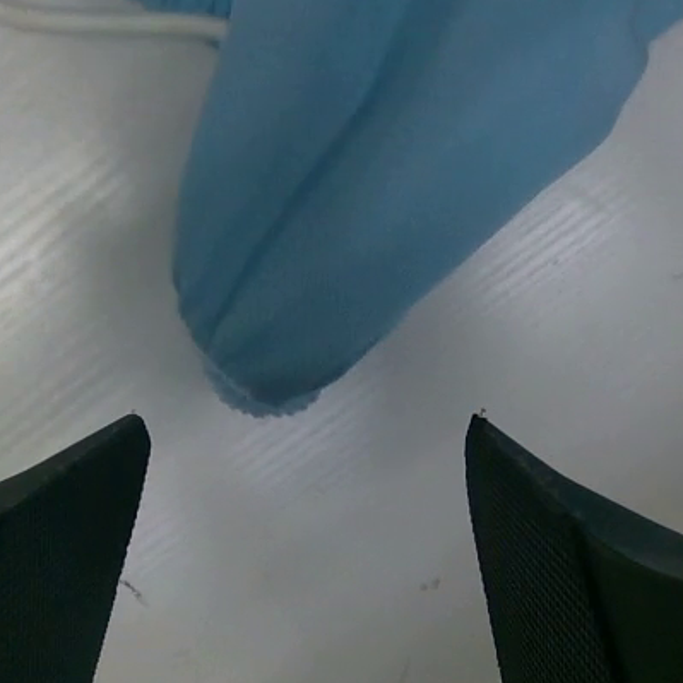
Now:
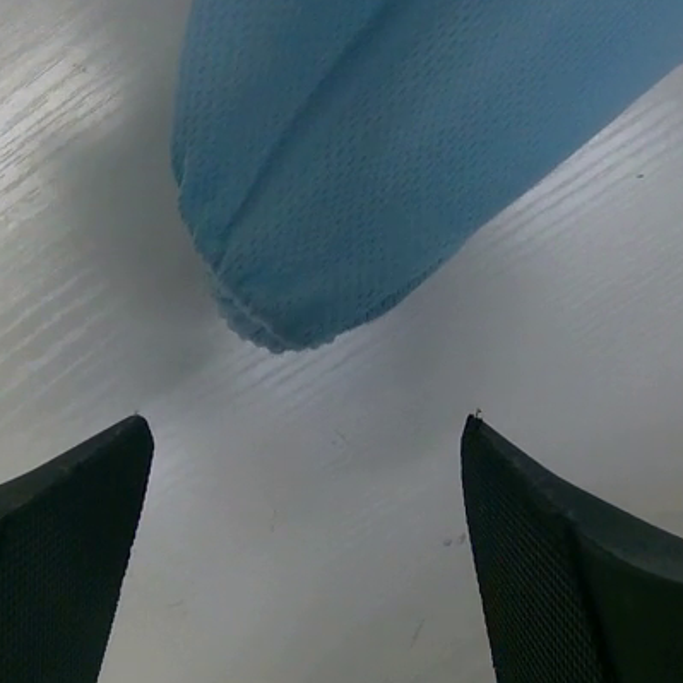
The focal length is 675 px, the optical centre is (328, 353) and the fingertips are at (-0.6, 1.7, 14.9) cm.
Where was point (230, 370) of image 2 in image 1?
[223, 440]
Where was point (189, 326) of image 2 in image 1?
[186, 400]
